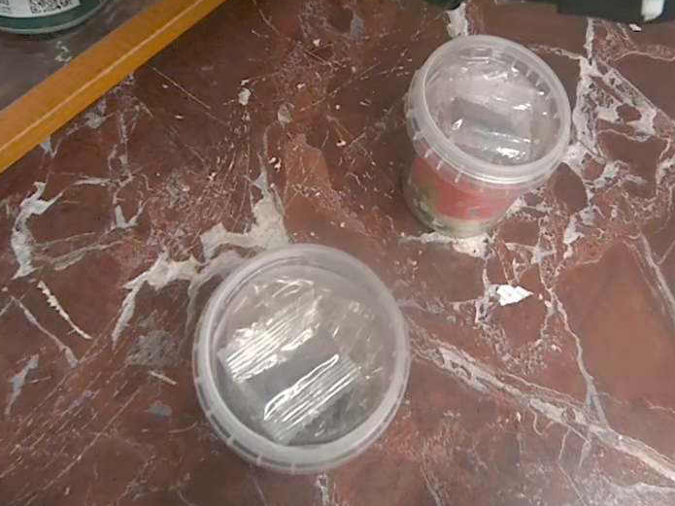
(1) What's the camera depth reading for the point at x=349, y=126? No need to be exact. Reply in plain English.
Solution: 33 centimetres or so.
(2) From this vantage point, how far off is the point at x=652, y=209? No need to be exact. Reply in plain English.
Solution: Close to 33 centimetres.
(3) Hey, which is nearer the camera, the point at x=371, y=148 or the point at x=41, y=283? Reply in plain English.
Solution: That's the point at x=41, y=283.
